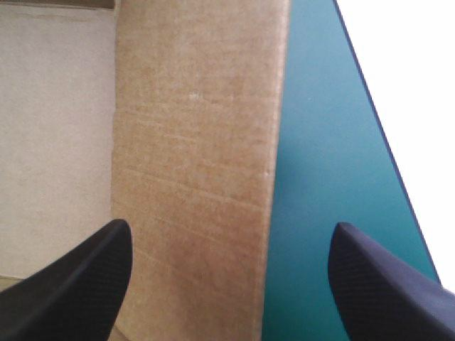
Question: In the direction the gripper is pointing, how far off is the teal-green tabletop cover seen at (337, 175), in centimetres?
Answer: Looks like 10.4 cm.

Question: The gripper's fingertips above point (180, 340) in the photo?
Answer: Yes.

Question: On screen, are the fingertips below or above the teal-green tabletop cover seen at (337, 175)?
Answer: In the photo, the fingertips are below the teal-green tabletop cover seen at (337, 175).

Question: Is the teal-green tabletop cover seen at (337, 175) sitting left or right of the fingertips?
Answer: Confirmed: right.

